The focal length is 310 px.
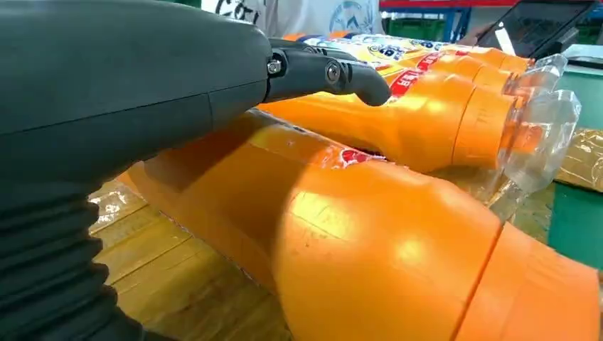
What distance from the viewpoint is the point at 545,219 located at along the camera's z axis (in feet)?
0.664

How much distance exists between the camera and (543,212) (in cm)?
20.8
